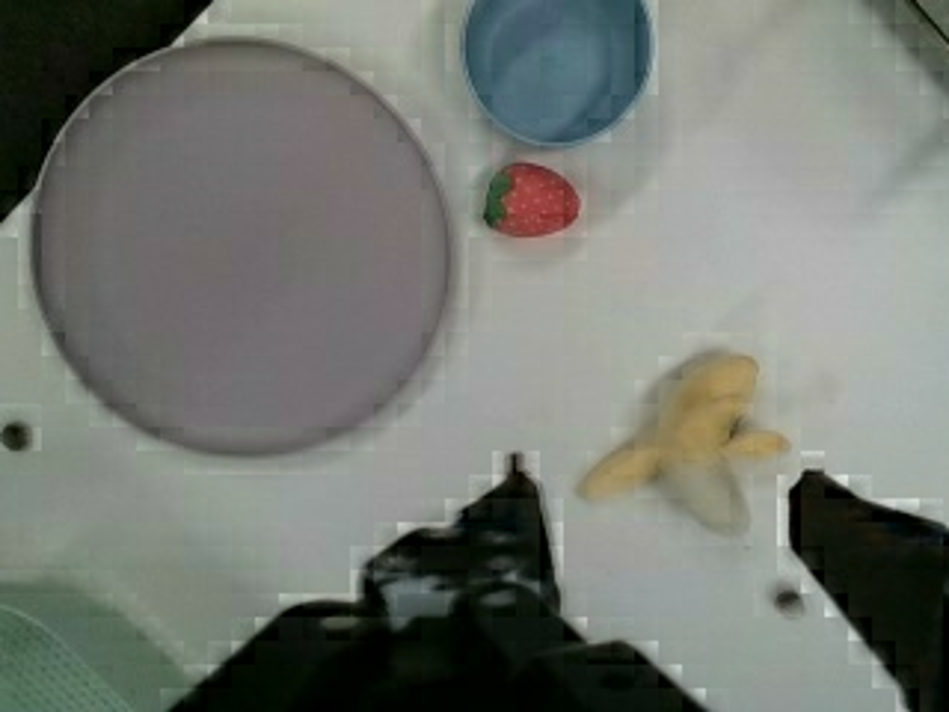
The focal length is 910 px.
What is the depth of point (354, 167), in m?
0.569
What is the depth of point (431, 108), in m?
0.581
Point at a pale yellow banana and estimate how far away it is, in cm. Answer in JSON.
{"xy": [698, 431], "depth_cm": 57.6}
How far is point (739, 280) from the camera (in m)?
0.580
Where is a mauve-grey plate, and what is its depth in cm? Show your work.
Location: (241, 247)
Edge pixels: (34, 246), (449, 246)
Apparent span = 449 − 34 = 415 px
Actual span ≈ 25.0 cm
Distance = focal length × actual span ÷ apparent span = 910 × 25.0 ÷ 415 = 54.8 cm
